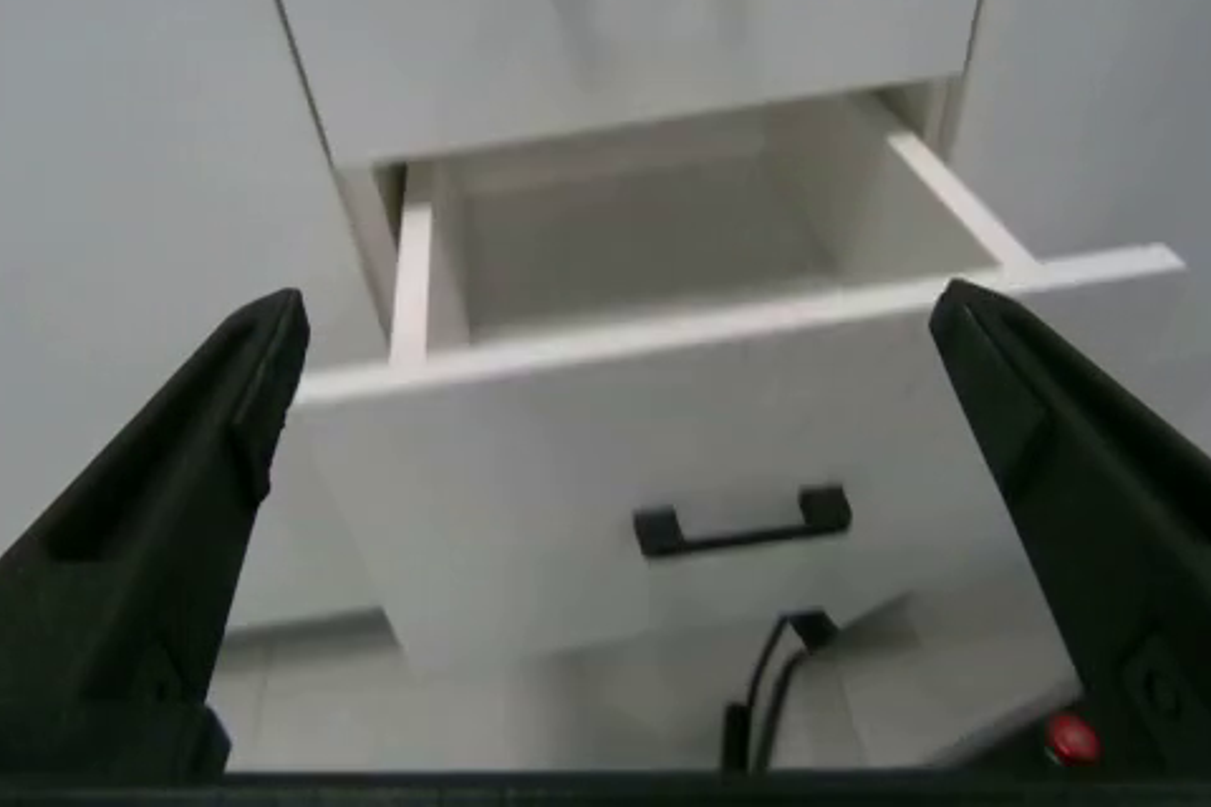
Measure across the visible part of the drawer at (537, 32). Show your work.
True span ~ 37.4 cm
Edge pixels: (293, 32), (970, 32)
Span in pixels = 970 - 293 = 677 px
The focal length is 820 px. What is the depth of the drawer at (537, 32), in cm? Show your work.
Distance = focal length * true span / span in pixels = 820 * 37.4 / 677 = 45.3 cm
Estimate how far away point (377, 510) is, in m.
0.375
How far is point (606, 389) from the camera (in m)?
0.345
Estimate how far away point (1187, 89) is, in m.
0.510
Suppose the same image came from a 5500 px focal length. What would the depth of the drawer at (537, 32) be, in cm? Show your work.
Distance = focal length * true span / span in pixels = 5500 * 37.4 / 677 = 303.8 cm
